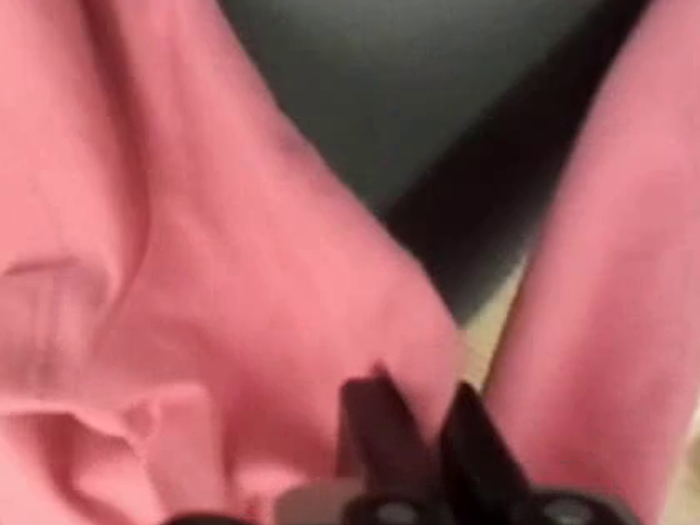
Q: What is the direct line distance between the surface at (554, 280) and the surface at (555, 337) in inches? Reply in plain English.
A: A straight line from the surface at (554, 280) to the surface at (555, 337) would be 0.3 inches long.
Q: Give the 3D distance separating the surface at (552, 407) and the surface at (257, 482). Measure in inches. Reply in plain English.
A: The distance from the surface at (552, 407) to the surface at (257, 482) is 1.7 inches.
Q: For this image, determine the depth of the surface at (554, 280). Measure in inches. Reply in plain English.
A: The depth of the surface at (554, 280) is 7.0 inches.
